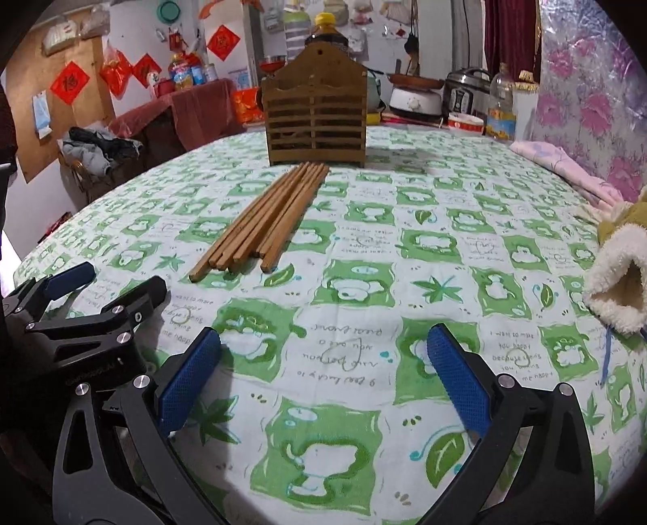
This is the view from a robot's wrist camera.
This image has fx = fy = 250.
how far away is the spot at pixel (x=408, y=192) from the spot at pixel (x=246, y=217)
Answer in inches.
Around 6.6 in.
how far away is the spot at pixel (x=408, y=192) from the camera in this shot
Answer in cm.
Around 24.9 cm.
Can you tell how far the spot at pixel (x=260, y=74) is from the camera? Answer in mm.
Around 1995 mm.
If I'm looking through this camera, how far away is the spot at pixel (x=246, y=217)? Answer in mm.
Around 205 mm.
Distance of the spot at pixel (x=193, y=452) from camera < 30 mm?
No.
